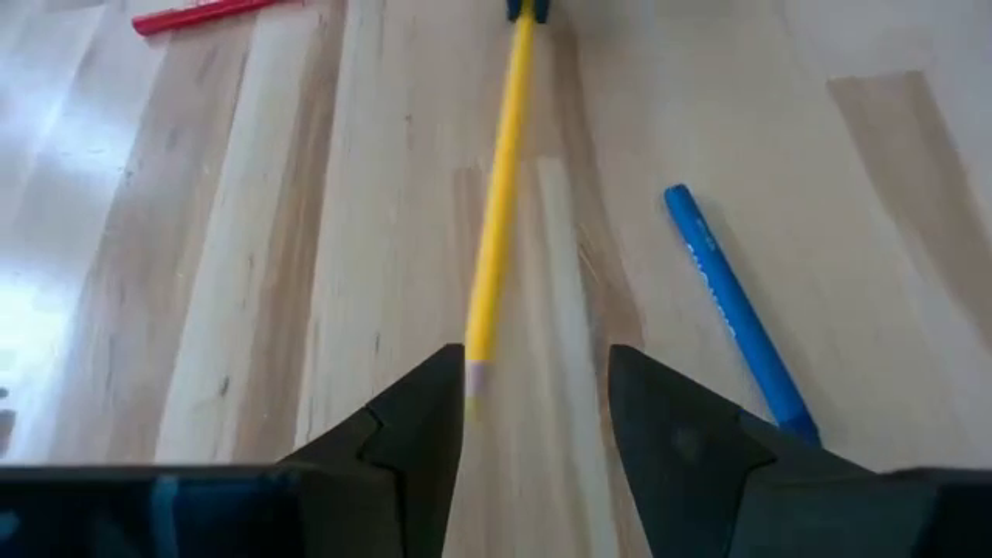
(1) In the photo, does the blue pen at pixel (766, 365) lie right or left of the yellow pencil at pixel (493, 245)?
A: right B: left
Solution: A
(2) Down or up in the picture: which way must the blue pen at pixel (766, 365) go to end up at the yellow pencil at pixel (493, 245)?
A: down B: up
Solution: B
